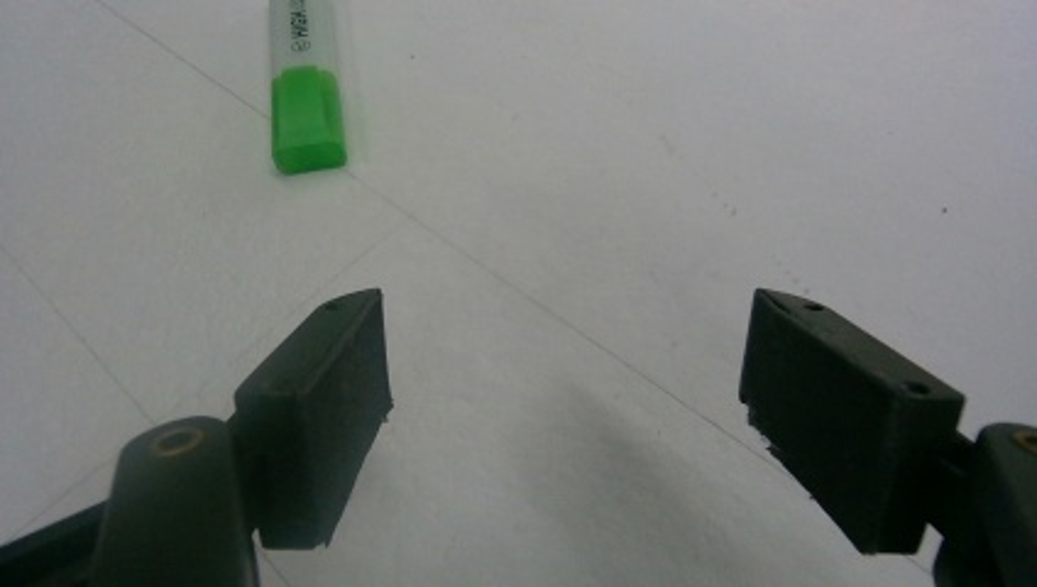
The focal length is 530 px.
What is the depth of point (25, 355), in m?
0.148
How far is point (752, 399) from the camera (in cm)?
9.6
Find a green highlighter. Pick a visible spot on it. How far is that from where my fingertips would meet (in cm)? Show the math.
Where the fingertips would meet: pixel (559, 324), depth ≈ 11.2 cm
Green highlighter: pixel (304, 91), depth ≈ 18.8 cm
Ahead = object depth - fingertip depth = 18.8 - 11.2 = 7.6 cm
Right of the fingertips ≈ -8.5 cm
Down from the fingertips ≈ -7.8 cm
Total distance = √(ahead² + right² + down²) = √(7.6² + (-8.5)² + (-7.8)²) = 13.8 cm
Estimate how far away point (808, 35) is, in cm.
24.1
